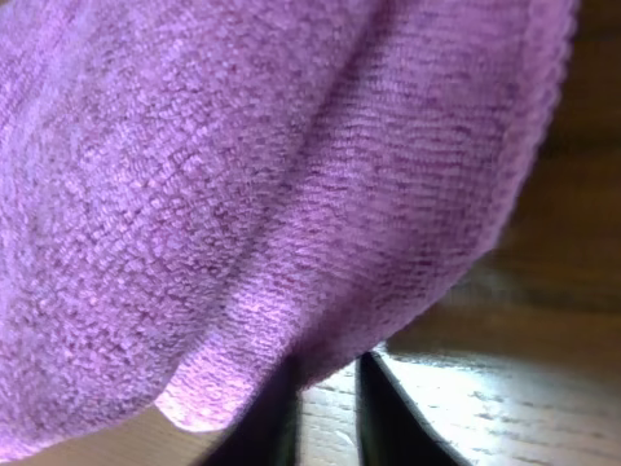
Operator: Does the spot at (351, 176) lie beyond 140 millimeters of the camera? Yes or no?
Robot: no
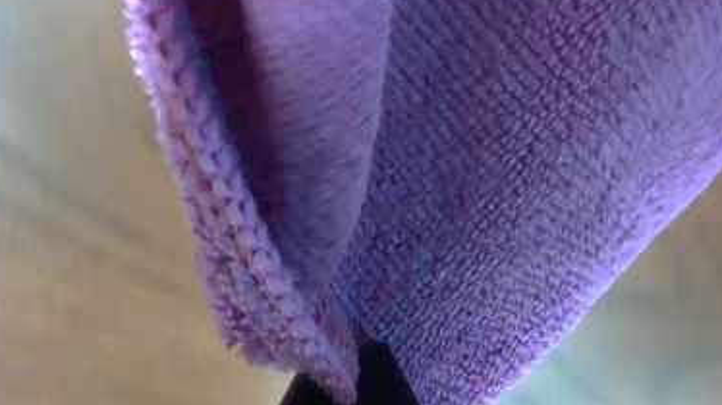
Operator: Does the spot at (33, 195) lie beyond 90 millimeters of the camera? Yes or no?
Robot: yes
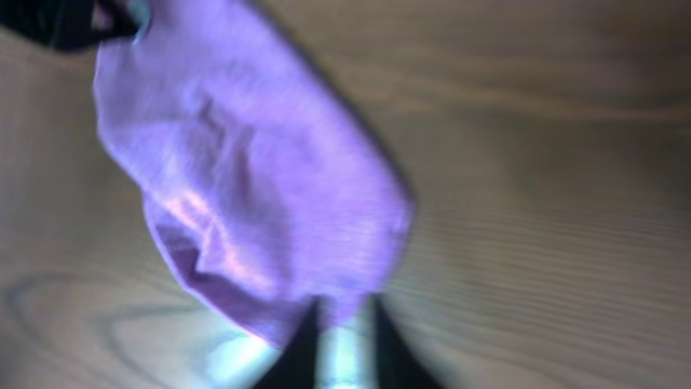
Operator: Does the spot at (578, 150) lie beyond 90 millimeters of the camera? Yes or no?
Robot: yes
